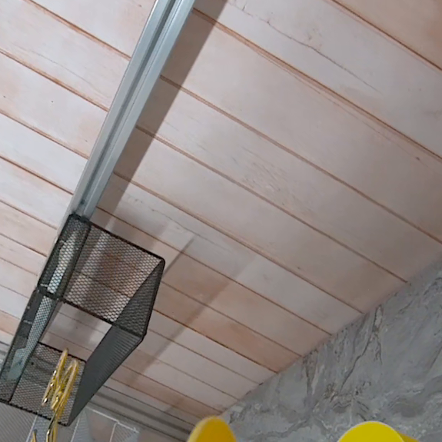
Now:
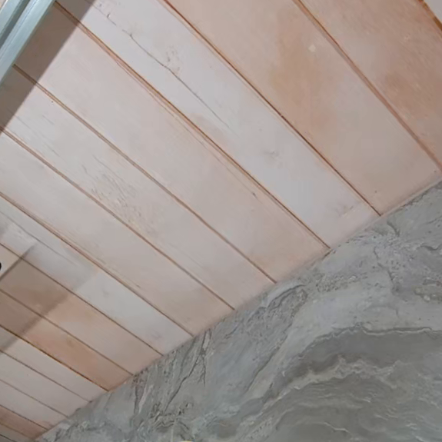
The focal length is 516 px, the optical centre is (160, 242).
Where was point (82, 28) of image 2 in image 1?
[219, 26]
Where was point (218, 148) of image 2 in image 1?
[371, 118]
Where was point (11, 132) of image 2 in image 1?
[162, 137]
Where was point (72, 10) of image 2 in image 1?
[209, 12]
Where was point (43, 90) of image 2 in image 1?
[188, 93]
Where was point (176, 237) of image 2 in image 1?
[333, 215]
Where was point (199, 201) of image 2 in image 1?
[355, 175]
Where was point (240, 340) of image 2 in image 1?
[415, 314]
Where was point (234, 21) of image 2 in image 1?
out of view
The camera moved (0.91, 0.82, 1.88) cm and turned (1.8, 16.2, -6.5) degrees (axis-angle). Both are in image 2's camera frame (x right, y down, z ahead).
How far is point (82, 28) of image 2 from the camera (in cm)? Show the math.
Match in image 1: (219, 26)
Lens distortion: small, but non-square pixels can throw off triangulation
Depth by eye ≈ 46.5 cm
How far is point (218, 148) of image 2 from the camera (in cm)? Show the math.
Match in image 1: (371, 118)
Lens distortion: small, but non-square pixels can throw off triangulation
Depth by eye ≈ 52.5 cm
